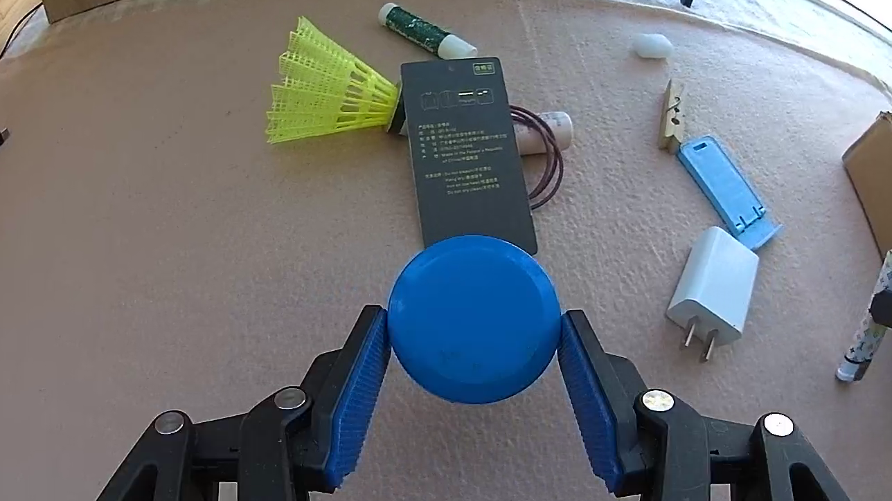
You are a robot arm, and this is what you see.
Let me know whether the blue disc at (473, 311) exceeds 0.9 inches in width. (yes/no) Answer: yes
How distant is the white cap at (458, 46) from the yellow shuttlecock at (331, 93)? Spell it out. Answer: four inches
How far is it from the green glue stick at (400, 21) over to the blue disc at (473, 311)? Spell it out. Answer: eight inches
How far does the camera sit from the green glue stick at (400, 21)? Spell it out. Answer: ten inches
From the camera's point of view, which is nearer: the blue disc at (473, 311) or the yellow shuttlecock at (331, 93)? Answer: the blue disc
